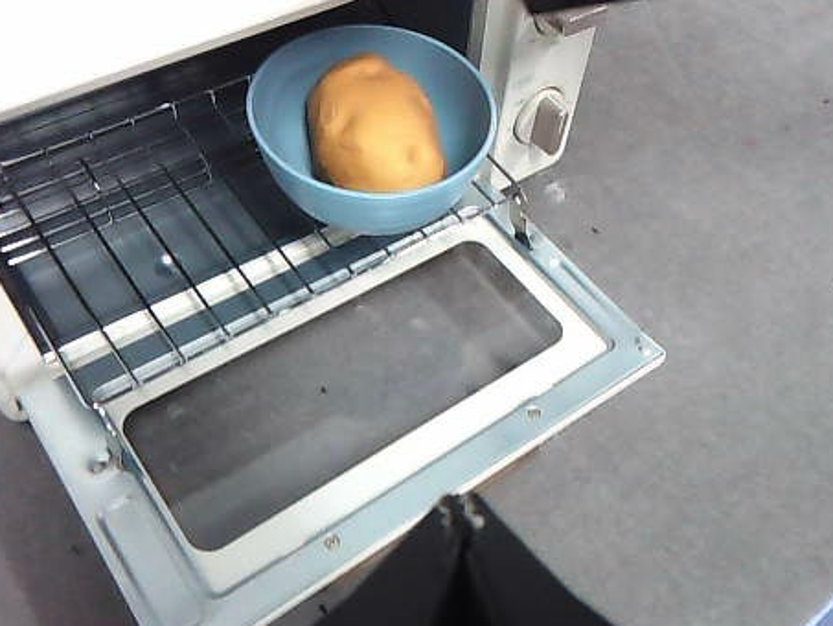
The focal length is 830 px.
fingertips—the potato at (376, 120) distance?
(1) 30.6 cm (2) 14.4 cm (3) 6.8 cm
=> 1
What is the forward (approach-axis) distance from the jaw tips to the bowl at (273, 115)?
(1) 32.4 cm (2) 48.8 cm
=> 1
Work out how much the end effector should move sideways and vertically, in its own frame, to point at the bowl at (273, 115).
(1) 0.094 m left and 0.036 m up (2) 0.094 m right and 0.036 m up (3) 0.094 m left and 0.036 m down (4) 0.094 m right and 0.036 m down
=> 1
